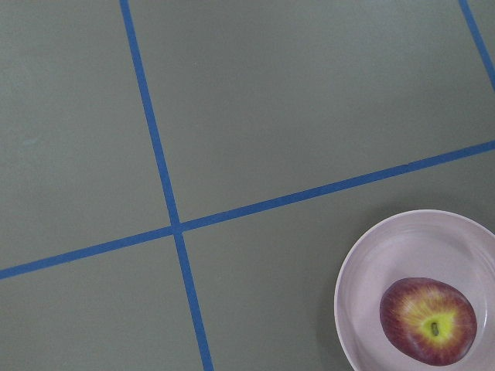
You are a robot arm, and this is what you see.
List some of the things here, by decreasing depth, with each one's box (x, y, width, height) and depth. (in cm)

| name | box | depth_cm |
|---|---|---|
| pink bowl | [334, 210, 161, 161] | 38.9 |
| red apple | [380, 277, 97, 89] | 32.7 |

